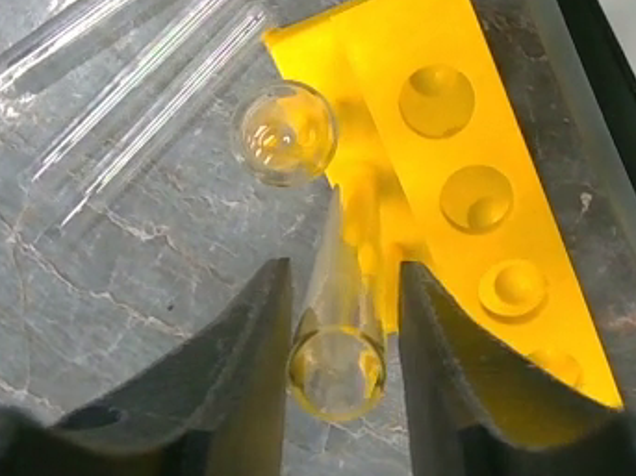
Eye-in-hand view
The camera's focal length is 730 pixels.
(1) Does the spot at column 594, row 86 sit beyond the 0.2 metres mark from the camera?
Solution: Yes.
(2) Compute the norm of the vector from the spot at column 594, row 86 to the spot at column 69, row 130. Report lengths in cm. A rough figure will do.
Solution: 22 centimetres.
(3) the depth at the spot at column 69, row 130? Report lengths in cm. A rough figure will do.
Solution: 32 centimetres.
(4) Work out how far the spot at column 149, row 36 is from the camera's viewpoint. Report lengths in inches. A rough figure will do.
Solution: 12 inches.
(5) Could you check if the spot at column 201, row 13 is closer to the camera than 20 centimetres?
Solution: No.
